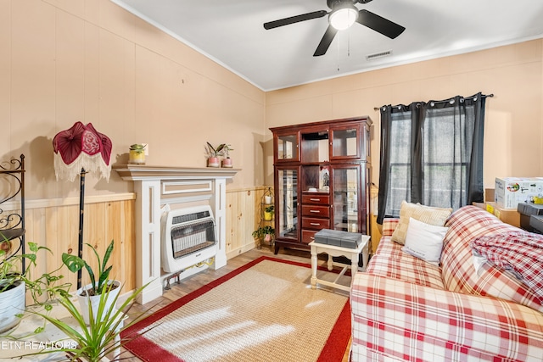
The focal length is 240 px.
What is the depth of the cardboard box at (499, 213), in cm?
198.5
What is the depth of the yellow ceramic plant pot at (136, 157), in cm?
216.4
